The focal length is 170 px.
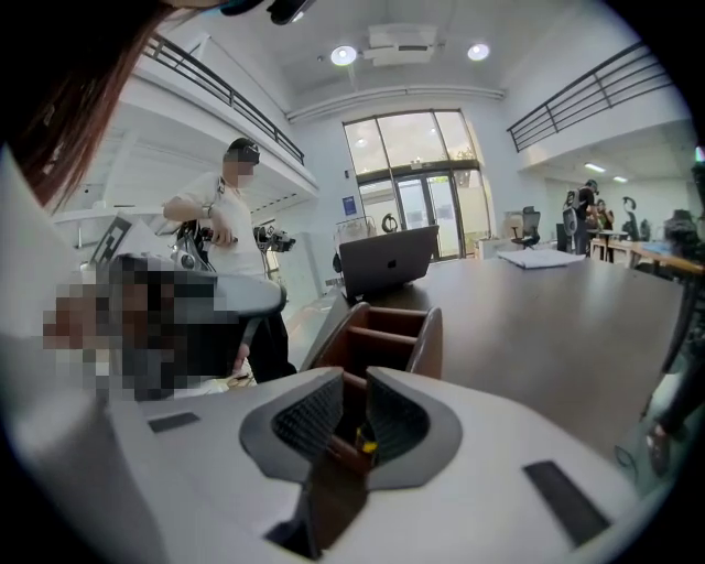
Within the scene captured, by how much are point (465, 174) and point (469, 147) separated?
2.890 feet

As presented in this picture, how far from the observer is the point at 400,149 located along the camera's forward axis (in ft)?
11.341

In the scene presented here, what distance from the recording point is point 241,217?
0.705 meters

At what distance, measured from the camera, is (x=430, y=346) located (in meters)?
0.142

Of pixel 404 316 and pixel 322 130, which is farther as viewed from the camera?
pixel 322 130

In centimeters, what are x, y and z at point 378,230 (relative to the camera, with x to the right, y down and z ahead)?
(60.2, -127.8, 400.3)

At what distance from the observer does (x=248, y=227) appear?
746 mm

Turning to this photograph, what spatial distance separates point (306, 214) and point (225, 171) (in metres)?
3.556

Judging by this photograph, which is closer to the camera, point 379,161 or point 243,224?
point 243,224

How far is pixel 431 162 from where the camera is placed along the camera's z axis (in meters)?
3.463

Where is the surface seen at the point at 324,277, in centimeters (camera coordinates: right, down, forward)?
(-76.3, -13.0, 421.7)

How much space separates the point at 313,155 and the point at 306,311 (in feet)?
12.298

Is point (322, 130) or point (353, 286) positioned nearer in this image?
point (353, 286)

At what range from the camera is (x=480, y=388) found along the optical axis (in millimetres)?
146

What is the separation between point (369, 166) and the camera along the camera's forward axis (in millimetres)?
3623

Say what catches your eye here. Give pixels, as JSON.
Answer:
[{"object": "utility knife", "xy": [362, 446]}]

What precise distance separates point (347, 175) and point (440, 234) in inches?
108.12

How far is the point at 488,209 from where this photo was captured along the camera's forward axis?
350.2 cm
